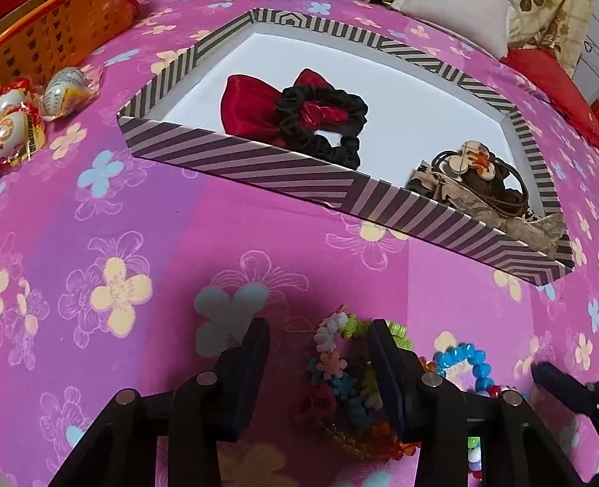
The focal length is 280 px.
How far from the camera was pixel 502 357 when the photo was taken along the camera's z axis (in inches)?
5.28

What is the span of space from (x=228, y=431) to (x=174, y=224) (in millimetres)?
115

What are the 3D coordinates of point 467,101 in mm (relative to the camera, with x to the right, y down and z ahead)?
(195, -173, 260)

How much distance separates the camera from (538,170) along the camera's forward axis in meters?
0.192

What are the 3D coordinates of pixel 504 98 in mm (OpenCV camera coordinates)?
(237, -177, 234)

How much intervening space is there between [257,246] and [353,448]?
0.111m

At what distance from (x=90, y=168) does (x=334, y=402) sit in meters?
0.210

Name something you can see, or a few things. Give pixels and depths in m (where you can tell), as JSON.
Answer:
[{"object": "striped box", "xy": [276, 167], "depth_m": 0.140}, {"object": "black scrunchie", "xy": [303, 112]}, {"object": "orange basket", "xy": [48, 39]}]

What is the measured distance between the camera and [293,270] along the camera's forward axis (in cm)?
14.3

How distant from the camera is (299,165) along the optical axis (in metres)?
0.135

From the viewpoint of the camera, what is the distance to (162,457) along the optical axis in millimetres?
93

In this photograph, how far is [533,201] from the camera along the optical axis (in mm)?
191

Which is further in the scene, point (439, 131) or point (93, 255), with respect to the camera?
point (439, 131)

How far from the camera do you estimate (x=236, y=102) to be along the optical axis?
0.139 meters

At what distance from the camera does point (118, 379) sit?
104 mm

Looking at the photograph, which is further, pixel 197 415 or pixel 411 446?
pixel 411 446

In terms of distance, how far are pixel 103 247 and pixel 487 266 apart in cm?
24.5
